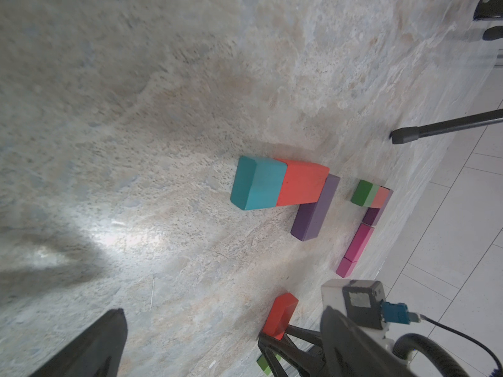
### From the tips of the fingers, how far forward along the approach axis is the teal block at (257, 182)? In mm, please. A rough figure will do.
54 millimetres.

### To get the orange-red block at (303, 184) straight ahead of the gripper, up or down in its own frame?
Up.

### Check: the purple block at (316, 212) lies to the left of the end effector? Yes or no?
No.

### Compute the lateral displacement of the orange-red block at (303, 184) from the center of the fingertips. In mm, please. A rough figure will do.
Right: 58 millimetres.

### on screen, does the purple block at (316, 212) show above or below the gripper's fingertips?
Above.

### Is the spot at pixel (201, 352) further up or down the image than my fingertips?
Down.

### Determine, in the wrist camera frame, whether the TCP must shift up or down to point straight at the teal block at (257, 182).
Up.

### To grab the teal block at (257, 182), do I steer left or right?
Right.

